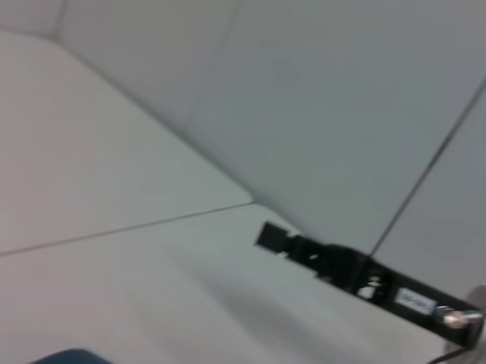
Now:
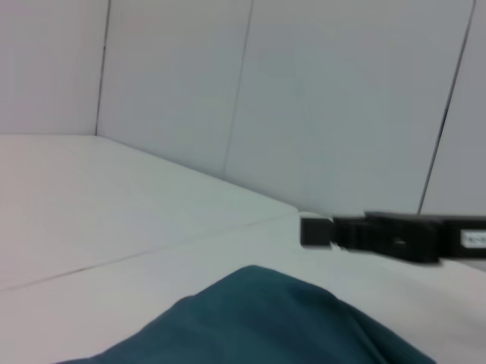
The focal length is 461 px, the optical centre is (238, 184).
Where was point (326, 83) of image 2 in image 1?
[322, 63]
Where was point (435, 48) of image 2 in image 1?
[459, 61]
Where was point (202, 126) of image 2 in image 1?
[171, 68]
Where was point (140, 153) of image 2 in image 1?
[94, 79]
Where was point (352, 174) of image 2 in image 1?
[322, 178]
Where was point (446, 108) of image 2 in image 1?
[449, 137]
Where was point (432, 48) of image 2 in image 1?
[456, 61]
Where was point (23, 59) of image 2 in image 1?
out of view
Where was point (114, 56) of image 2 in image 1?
out of view
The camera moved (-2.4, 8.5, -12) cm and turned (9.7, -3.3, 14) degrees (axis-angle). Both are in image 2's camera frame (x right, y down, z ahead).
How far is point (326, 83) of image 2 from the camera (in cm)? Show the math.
In image 1: (322, 63)
Lens distortion: small
Without the rotation = (322, 63) rotated by (-9.7, 3.3, -14) degrees = (324, 123)
Shift in y = 123 - 83 = 40 px
Pixels from centre = 123 - 184 = -61 px
Depth = (focal length · move down - pixels from centre · move ahead) / shift = (461 · 8.5 - (-61) · (-12)) / 40 = (3918.5 - 732) / 40 = 3186.5 / 40 = 79.7 cm
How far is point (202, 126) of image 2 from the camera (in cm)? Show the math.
In image 1: (171, 68)
Lens distortion: small
Without the rotation = (171, 68) rotated by (-9.7, 3.3, -14) degrees = (183, 164)
Shift in y = 164 - 126 = 38 px
Pixels from centre = 164 - 184 = -20 px
Depth = (focal length · move down - pixels from centre · move ahead) / shift = (461 · 8.5 - (-20) · (-12)) / 38 = (3918.5 - 240) / 38 = 3678.5 / 38 = 96.8 cm
